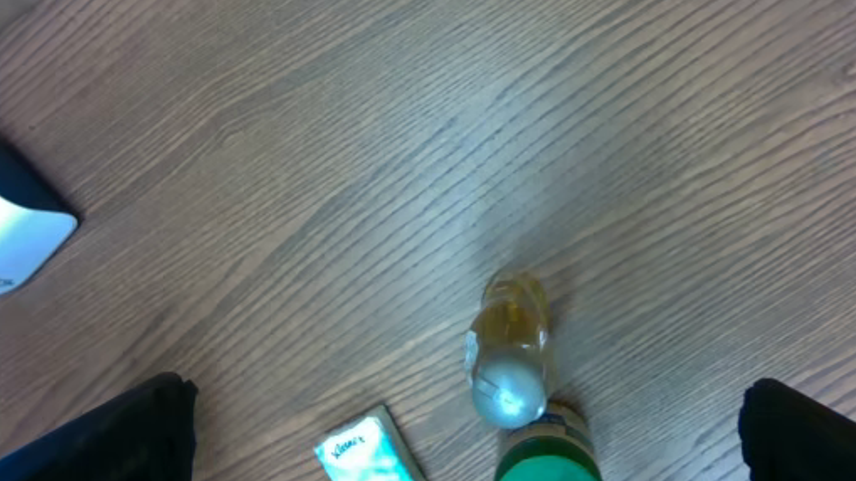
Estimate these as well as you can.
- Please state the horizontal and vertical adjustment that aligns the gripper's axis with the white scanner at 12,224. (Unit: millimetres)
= left: 324 / down: 96
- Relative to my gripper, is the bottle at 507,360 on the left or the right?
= right
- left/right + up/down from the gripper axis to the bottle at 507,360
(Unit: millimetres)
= right: 10 / down: 85
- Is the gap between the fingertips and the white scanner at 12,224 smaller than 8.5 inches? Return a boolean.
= false
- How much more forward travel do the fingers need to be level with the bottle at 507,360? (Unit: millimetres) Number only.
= 111
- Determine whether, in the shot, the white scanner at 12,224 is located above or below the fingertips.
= above
